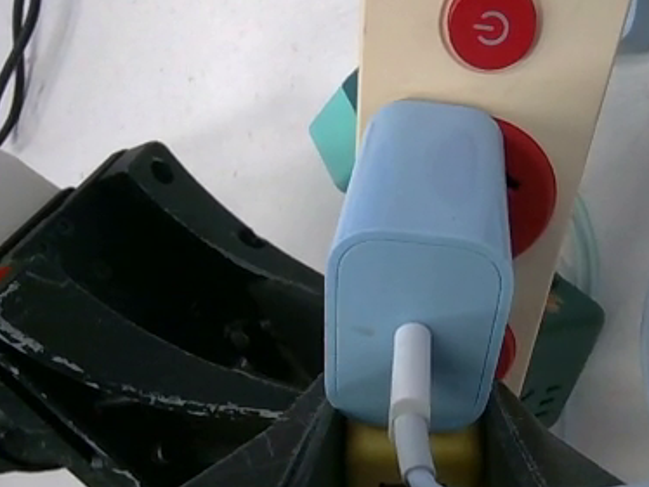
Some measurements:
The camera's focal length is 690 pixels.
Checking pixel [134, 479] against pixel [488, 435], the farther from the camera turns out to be pixel [134, 479].
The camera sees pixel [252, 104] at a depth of 15.8 inches.
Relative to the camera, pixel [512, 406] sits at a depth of 4.7 inches.
